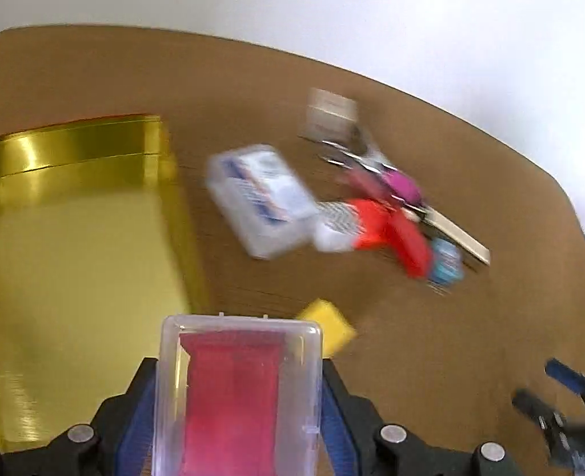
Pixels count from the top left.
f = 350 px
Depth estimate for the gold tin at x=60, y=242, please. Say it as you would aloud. Twenty-three centimetres
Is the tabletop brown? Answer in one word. Yes
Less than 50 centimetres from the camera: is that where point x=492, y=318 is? Yes
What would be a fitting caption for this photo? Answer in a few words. Gripper above a table of small objects
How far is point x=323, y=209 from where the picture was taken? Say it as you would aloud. Twenty-eight centimetres
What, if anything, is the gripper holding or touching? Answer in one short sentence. It is holding a clear, rounded-corner object with a red inside.
